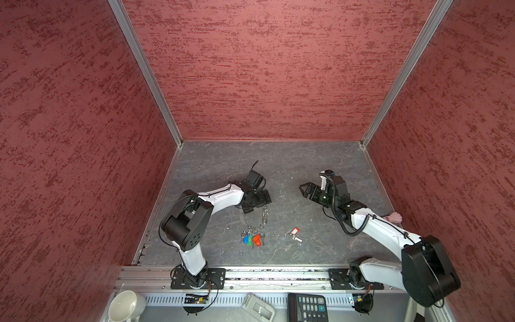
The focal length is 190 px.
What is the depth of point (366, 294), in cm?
72.4
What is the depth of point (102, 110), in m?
0.676
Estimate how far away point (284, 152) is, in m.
1.184
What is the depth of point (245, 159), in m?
1.152
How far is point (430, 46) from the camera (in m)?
0.802
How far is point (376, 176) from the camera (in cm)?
113.0
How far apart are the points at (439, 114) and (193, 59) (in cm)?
104.5
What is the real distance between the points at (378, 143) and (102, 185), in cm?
134.4
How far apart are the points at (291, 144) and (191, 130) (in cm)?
63.1
